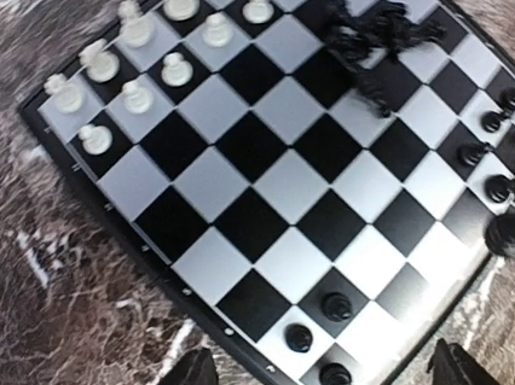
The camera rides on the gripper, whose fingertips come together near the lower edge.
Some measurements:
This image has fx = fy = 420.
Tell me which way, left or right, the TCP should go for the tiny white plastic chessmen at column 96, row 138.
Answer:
Left.
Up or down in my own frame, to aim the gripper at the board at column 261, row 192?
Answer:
To aim directly at the board at column 261, row 192, the end effector must shift, in its own frame, down.
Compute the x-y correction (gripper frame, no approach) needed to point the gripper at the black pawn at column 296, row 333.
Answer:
Go 0.013 m to the left and 0.089 m down.
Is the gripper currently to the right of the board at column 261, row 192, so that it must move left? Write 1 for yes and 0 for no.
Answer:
1
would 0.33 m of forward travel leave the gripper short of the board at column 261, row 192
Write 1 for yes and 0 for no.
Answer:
0
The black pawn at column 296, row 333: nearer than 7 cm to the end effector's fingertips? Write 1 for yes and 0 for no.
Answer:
0
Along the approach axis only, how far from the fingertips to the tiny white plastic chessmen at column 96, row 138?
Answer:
About 0.130 m along the axis.
